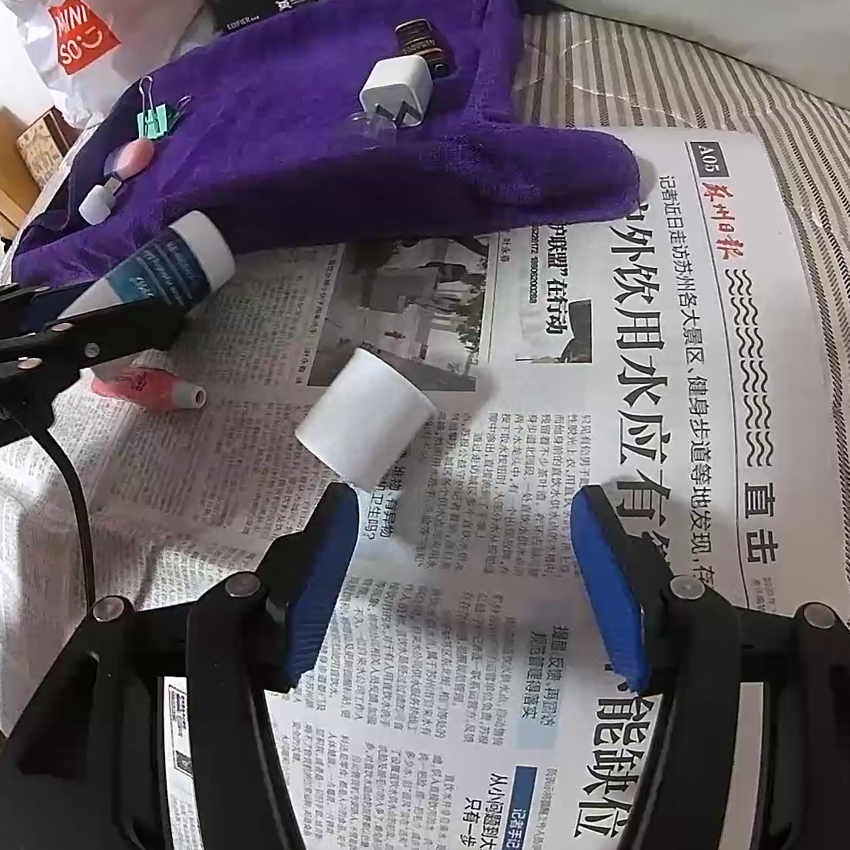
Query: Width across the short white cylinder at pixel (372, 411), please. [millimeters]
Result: 27 mm
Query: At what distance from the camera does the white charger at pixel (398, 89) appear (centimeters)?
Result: 18 cm
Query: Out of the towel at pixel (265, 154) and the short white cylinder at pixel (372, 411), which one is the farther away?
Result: the towel
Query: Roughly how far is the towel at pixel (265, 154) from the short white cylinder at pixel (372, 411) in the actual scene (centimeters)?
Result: 18 cm
